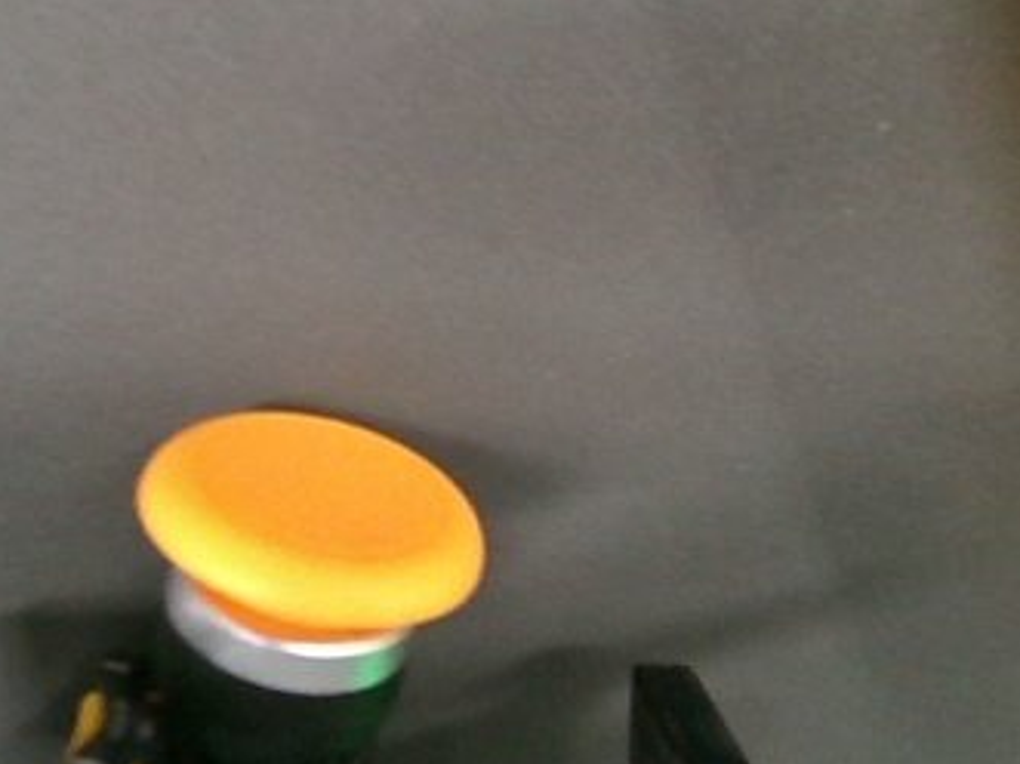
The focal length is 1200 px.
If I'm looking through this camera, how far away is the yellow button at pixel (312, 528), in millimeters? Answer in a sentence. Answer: The yellow button at pixel (312, 528) lies at roughly 130 mm from the camera.
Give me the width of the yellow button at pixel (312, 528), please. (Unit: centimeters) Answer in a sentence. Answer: To grasp the yellow button at pixel (312, 528), the gripper must open about 3.9 cm.
